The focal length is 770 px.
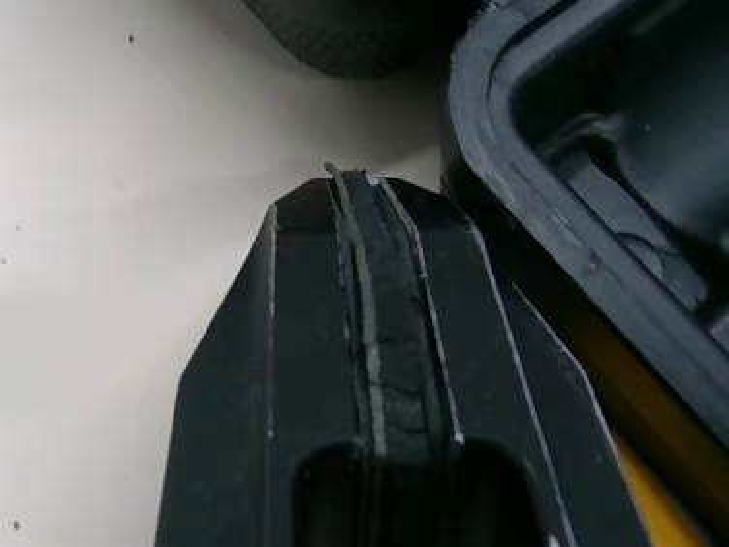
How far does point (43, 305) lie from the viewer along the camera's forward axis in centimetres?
10.5

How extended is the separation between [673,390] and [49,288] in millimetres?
80

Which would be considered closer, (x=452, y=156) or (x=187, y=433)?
(x=187, y=433)

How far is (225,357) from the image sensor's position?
62 mm

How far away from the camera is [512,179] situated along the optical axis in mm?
80

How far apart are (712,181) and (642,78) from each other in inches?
0.67

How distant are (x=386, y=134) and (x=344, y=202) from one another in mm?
34

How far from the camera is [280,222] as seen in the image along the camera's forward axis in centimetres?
7.5

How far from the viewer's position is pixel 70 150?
0.113 m

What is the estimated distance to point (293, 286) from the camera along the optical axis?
66mm

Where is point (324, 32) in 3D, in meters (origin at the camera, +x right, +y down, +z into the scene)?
(-0.005, -0.033, 0.101)

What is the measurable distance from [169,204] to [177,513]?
0.062 meters

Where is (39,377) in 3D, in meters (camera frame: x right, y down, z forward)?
(-0.043, 0.014, 0.101)

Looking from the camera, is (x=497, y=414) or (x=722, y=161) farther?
(x=722, y=161)

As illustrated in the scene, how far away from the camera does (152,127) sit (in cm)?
11.3

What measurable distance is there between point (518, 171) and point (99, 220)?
61 mm

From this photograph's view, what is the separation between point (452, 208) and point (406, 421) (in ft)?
0.087

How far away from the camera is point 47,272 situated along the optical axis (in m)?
0.106

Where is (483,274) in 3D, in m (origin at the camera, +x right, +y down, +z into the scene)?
(0.010, 0.000, 0.068)

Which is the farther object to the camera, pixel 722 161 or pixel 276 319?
pixel 722 161

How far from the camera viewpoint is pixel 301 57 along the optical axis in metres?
0.113
